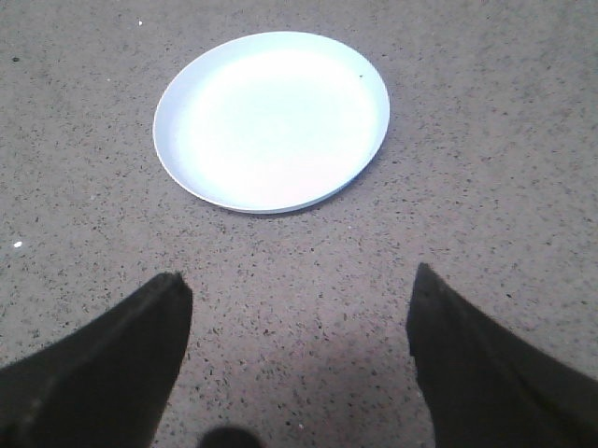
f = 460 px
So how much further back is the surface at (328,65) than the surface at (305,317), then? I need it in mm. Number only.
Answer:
114
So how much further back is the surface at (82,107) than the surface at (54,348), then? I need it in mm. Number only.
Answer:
337
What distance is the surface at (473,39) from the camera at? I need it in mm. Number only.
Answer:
408
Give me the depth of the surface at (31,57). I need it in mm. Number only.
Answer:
463
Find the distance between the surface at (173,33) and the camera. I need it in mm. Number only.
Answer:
461
